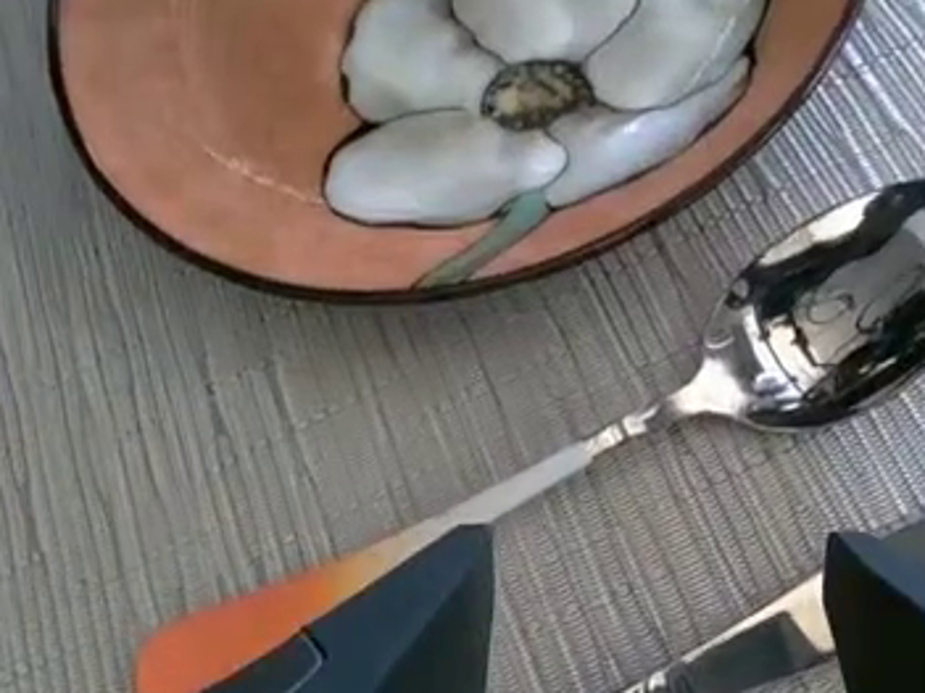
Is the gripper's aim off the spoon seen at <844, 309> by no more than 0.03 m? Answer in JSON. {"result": false}
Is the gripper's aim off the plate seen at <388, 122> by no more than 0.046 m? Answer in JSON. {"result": false}
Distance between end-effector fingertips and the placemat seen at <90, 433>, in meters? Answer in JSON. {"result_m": 0.172}
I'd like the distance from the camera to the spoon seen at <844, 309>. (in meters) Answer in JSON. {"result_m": 0.184}
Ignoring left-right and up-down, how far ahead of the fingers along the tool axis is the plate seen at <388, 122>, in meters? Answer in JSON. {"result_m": 0.144}
